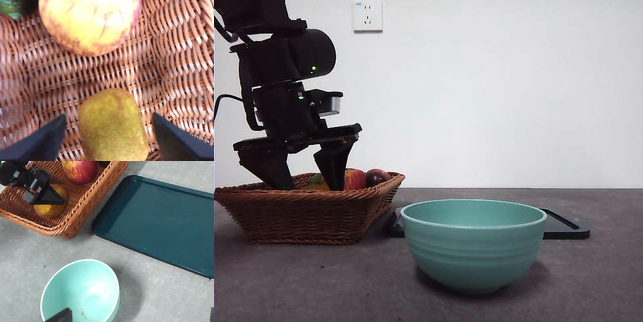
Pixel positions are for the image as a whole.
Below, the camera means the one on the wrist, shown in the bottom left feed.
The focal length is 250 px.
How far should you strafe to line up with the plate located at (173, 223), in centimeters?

right 5.9

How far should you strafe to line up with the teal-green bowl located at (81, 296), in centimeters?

left 10.1

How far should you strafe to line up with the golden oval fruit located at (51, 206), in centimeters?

left 17.6

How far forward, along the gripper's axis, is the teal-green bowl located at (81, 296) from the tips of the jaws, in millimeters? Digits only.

263

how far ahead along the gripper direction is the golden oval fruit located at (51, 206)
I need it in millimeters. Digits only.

383

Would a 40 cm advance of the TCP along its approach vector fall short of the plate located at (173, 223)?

no

